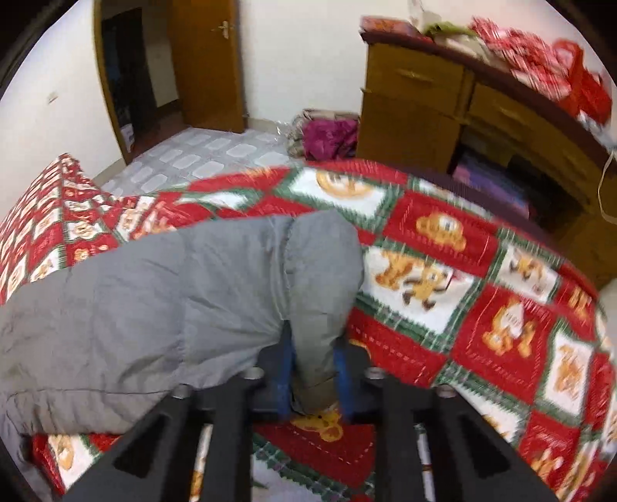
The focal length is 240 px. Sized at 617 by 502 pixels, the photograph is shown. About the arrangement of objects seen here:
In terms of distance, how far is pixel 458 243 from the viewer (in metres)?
0.17

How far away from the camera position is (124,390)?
3.52 inches

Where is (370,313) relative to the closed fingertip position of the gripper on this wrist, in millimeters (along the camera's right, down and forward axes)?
(36, -7, 15)

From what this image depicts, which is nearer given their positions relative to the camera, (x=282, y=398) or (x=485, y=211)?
(x=282, y=398)

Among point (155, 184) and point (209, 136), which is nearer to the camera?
point (155, 184)

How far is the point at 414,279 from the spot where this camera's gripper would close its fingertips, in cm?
8.0

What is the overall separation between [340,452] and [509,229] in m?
0.24

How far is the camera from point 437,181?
0.23m

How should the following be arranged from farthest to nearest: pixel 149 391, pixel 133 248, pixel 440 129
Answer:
pixel 440 129 > pixel 133 248 > pixel 149 391

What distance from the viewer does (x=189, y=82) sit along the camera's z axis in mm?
1510

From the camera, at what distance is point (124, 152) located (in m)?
1.48

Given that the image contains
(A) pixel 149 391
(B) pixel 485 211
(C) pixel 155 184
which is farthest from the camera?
(C) pixel 155 184

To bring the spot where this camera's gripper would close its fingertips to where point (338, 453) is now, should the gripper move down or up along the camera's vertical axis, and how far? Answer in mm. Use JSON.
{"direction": "down", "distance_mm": 59}

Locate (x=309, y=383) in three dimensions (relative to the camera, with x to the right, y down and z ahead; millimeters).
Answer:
(0, 53, 99)

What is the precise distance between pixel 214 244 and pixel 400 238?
0.438ft

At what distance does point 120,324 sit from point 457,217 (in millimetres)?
271

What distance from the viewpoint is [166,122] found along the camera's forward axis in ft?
7.29

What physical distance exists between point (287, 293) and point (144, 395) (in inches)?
4.01

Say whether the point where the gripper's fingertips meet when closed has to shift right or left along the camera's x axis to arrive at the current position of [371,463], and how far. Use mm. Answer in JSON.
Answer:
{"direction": "right", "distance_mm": 32}

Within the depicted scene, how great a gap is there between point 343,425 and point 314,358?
0.143 ft

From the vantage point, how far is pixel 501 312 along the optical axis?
0.14 meters

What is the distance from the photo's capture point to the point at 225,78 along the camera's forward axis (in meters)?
1.34

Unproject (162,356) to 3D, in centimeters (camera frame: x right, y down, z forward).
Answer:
(-8.0, 4.9, 10.4)

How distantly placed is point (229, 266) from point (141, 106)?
3757 mm

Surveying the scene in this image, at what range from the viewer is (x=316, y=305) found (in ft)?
0.37

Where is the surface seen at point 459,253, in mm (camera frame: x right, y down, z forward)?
(120, -10, 164)

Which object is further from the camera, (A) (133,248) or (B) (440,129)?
(B) (440,129)
